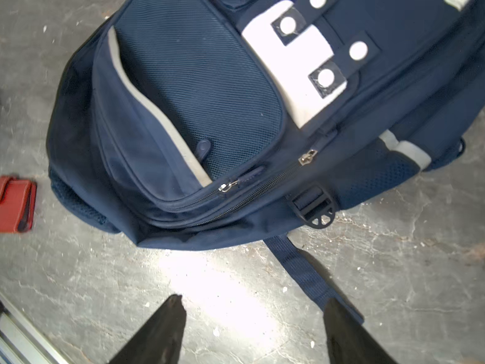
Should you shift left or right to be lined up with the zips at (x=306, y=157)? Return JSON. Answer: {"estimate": "right"}
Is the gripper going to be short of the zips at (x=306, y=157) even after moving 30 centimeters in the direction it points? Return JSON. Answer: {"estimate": false}
